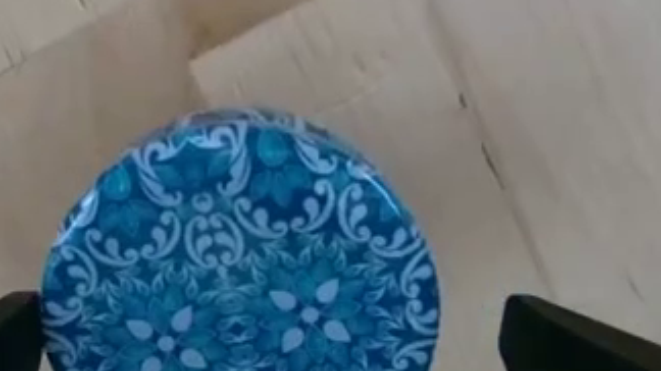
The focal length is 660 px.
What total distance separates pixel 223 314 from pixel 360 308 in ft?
0.07

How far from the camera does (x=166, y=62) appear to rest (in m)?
0.12

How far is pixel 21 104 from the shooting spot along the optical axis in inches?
4.85

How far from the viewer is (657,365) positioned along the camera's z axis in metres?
0.08

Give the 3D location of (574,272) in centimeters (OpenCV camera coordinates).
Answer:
(4.9, 1.8, 14.6)

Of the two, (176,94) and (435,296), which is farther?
(176,94)

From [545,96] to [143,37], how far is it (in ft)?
0.26

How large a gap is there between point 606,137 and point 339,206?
0.07 meters

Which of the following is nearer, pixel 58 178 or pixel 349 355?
pixel 349 355

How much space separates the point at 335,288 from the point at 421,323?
0.046 ft

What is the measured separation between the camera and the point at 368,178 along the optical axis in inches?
3.86

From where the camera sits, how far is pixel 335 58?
13.0cm

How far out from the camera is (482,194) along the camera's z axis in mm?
140

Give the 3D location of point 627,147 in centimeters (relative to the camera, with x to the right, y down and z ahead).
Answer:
(5.7, -0.7, 14.1)

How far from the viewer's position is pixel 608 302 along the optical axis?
0.15m

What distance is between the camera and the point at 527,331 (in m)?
0.10

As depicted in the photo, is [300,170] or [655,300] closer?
[300,170]

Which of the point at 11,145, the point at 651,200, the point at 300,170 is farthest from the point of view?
the point at 651,200

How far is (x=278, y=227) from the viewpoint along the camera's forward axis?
9.8cm

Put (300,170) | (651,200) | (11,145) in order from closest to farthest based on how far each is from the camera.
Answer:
1. (300,170)
2. (11,145)
3. (651,200)

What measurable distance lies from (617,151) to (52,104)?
11.2cm

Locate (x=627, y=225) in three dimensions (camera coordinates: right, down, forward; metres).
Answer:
(0.059, 0.008, 0.145)

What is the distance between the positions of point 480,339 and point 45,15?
0.11 metres
